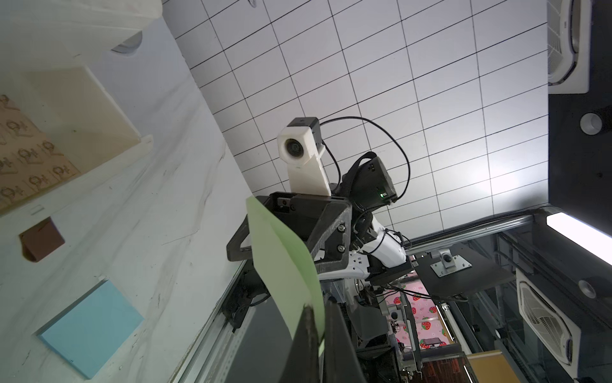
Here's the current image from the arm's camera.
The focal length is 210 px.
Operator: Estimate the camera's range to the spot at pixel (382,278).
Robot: The range from the camera to the spot at pixel (382,278) is 544 mm.
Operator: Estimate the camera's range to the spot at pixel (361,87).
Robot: The range from the camera to the spot at pixel (361,87) is 646 mm.
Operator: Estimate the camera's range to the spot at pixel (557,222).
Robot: The range from the camera to the spot at pixel (557,222) is 633 mm.
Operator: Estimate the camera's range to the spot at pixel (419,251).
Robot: The range from the camera to the spot at pixel (419,251) is 802 mm.
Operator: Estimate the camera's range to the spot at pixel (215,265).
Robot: The range from the camera to the spot at pixel (215,265) is 505 mm.
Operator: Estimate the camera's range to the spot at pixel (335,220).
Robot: The range from the camera to the spot at pixel (335,220) is 198 mm.
